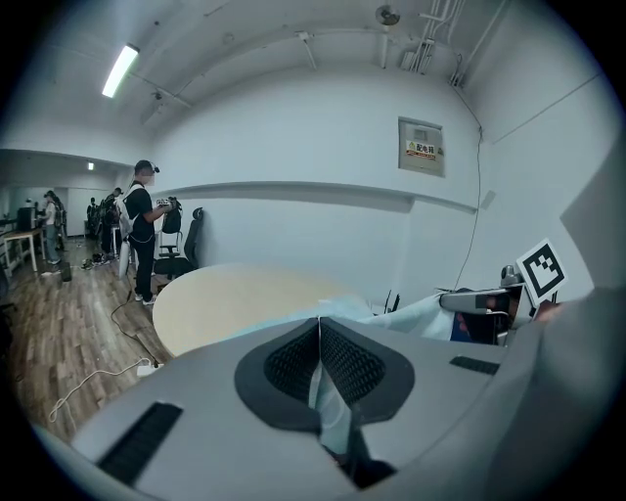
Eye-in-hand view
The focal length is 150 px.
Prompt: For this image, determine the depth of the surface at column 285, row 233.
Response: The distance between the lens and the surface at column 285, row 233 is 59.3 in.

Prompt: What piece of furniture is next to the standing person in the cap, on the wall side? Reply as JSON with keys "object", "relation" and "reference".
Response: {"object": "black office chair", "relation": "next to", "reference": "standing person in the cap"}

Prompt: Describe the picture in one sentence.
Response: A fisheye view from a grey gripper shows a white-walled room with a rounded pale table, a person in dark clothes and a cap standing near a black office chair, and more people in the background.

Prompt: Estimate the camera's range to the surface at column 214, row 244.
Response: The surface at column 214, row 244 has a depth from the camera of 67.9 in.

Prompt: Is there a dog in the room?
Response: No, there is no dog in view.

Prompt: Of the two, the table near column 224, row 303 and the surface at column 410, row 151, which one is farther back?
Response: Comparing how far the table near column 224, row 303 and the surface at column 410, row 151 are from the camera, the farther is the surface at column 410, row 151.

